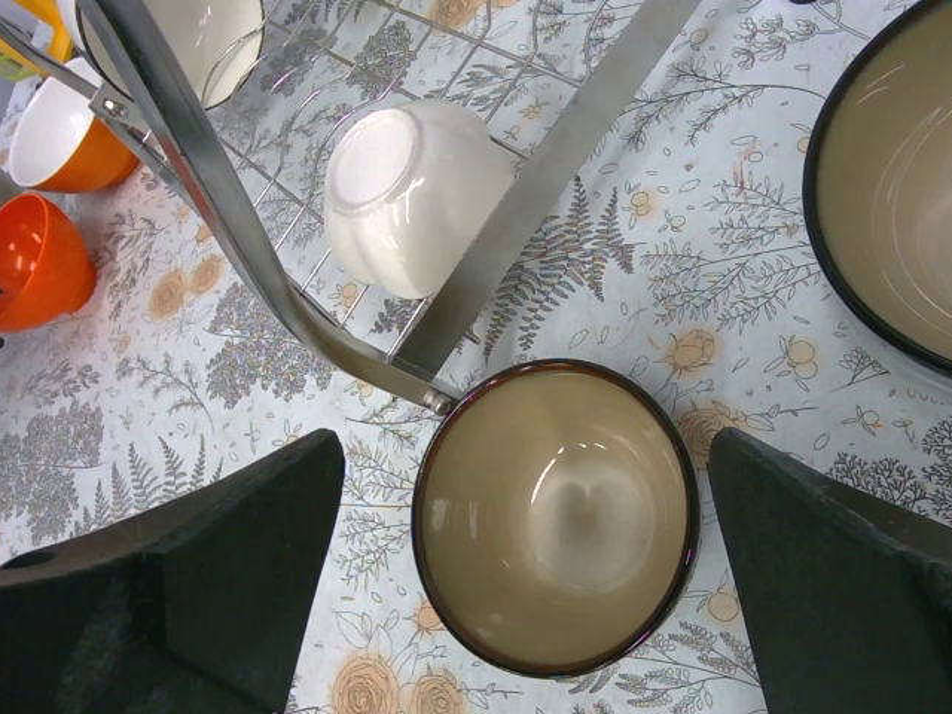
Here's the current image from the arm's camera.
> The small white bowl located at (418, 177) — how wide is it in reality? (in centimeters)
about 7.5 cm
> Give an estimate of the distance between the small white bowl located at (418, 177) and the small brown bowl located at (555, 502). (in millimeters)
about 151 mm
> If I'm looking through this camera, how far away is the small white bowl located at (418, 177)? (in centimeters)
about 27.0 cm
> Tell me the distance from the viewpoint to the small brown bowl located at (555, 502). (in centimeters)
about 28.3 cm
